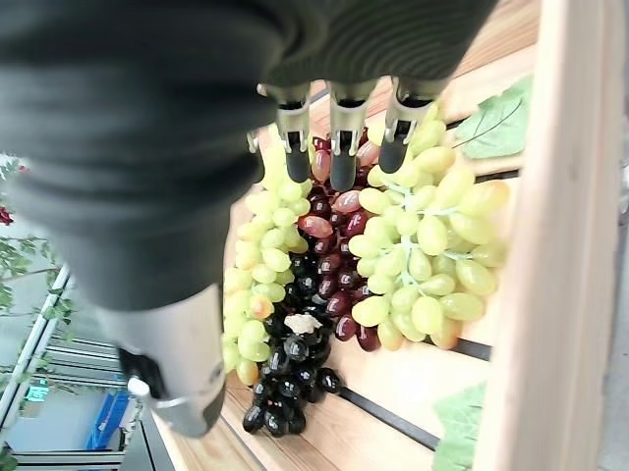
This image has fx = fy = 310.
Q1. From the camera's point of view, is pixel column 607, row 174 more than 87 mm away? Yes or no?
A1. yes

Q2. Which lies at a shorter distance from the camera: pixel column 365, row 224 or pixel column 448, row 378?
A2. pixel column 448, row 378

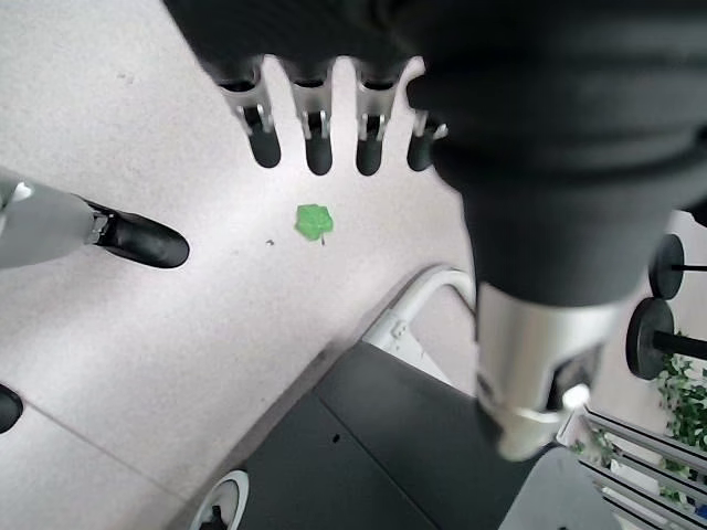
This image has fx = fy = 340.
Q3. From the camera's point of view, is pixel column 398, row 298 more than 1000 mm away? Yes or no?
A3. no

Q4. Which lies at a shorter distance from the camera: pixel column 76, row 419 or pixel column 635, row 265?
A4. pixel column 635, row 265

